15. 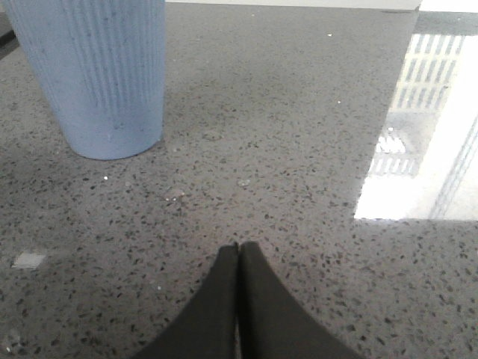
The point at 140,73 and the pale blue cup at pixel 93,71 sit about 22mm from each other.
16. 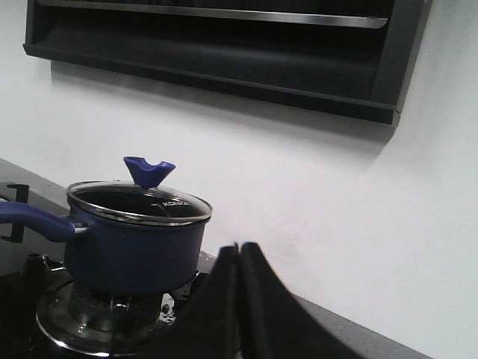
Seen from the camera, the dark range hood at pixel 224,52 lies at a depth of 636mm.
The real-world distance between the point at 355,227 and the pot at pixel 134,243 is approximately 349mm.
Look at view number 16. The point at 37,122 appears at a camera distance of 981mm.
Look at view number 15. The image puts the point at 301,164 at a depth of 216mm.
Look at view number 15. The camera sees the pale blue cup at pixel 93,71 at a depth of 168mm.
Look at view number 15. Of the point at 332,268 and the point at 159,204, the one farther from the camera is the point at 159,204.
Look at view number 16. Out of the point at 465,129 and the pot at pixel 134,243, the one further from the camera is the point at 465,129.
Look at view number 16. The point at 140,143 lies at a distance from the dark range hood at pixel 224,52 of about 290mm.
